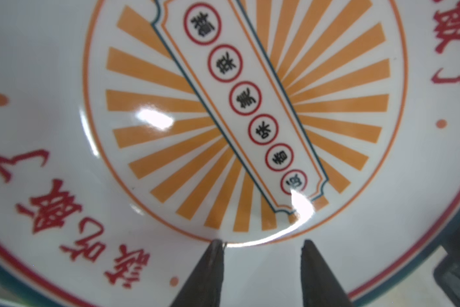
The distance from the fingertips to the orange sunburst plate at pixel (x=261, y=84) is 6.7 cm.
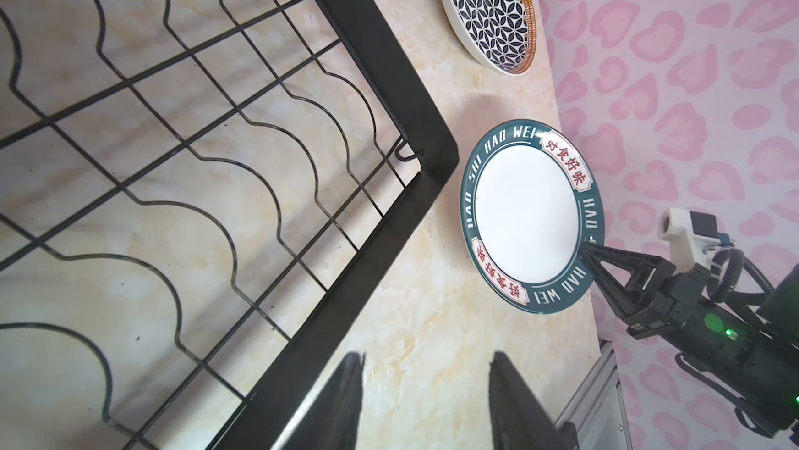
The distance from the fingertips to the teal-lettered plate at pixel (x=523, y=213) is 27.7 cm.
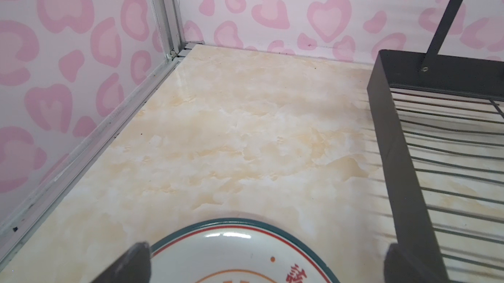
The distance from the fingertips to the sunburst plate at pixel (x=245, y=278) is 10.3 cm.
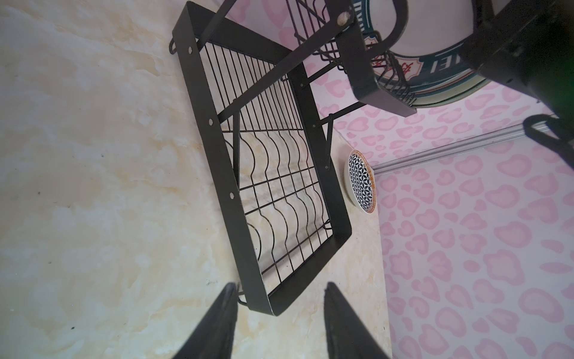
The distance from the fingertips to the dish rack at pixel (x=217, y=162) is 20.7 cm.
